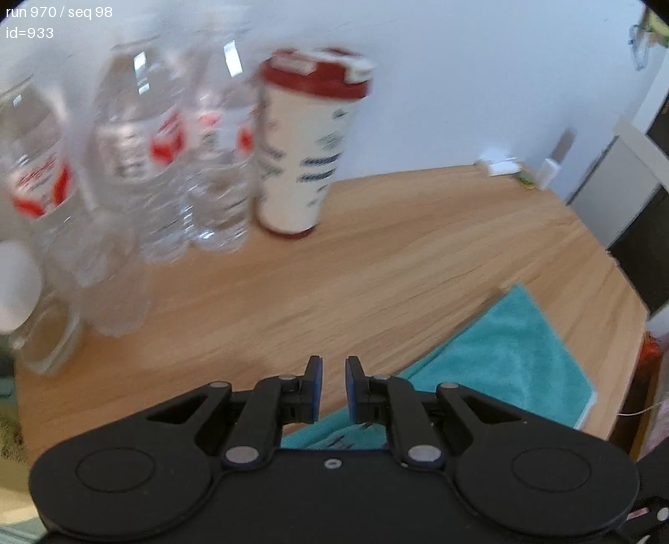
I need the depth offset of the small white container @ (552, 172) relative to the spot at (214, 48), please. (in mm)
374 mm
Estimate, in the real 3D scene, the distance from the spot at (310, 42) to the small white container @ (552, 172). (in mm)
604 mm
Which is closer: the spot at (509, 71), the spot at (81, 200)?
The spot at (81, 200)
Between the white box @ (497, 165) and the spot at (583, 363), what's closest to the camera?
The spot at (583, 363)
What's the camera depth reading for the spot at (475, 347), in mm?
293 mm
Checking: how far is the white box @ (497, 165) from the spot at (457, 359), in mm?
474 mm
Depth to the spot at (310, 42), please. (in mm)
215 mm
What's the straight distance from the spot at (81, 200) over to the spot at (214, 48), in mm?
165 mm
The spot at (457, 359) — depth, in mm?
282 mm
